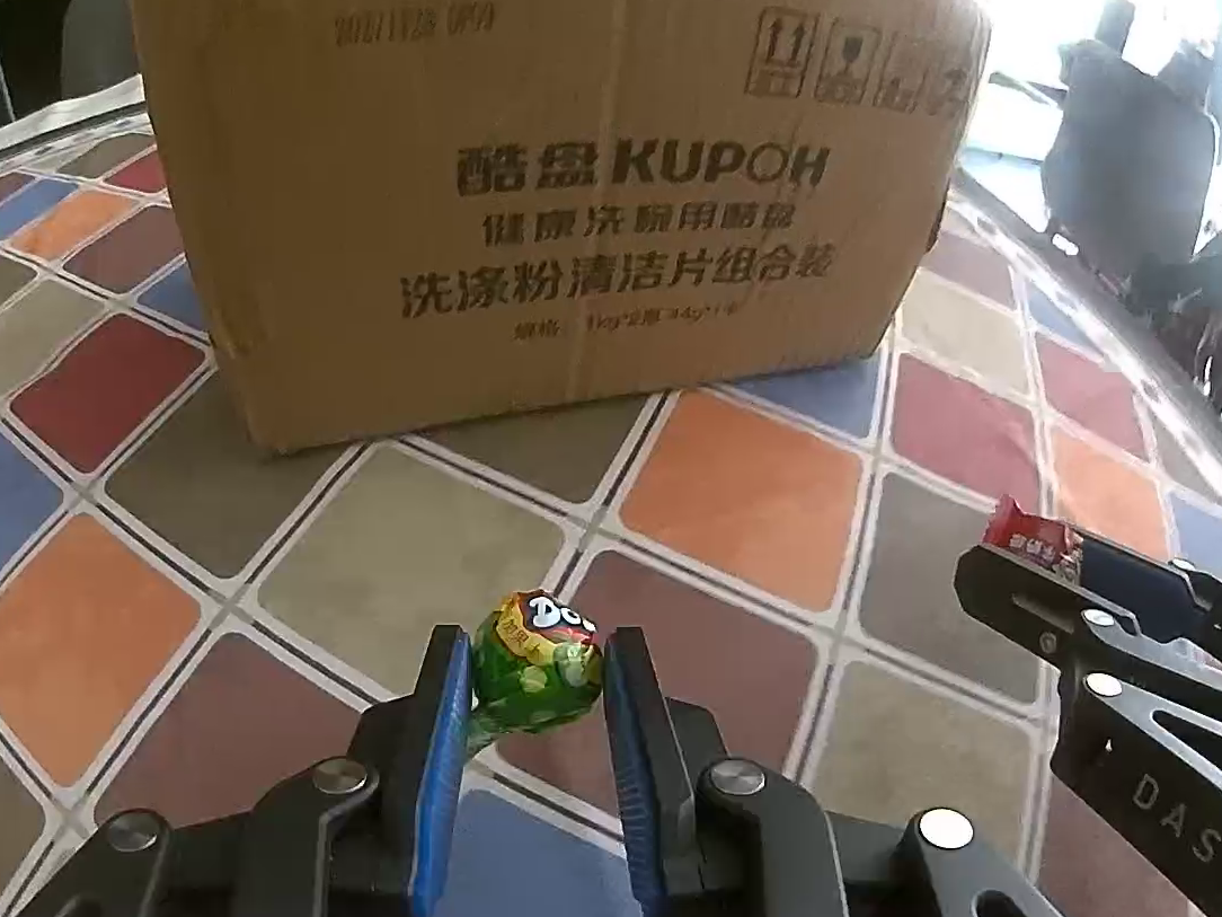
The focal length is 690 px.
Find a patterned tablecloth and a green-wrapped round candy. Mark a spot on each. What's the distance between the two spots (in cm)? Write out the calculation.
Patterned tablecloth: pixel (83, 653), depth ≈ 16.0 cm
Green-wrapped round candy: pixel (540, 678), depth ≈ 11.4 cm
Offset across the image ≈ 12.8 cm
Depth offset = 16.0 - 11.4 = 4.6 cm
Distance = sqrt(offset across the image^2 + depth offset^2) = sqrt(12.8^2 + 4.6^2) = 13.6 cm
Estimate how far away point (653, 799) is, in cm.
7.8
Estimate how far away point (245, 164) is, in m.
0.13
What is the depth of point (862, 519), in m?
0.20
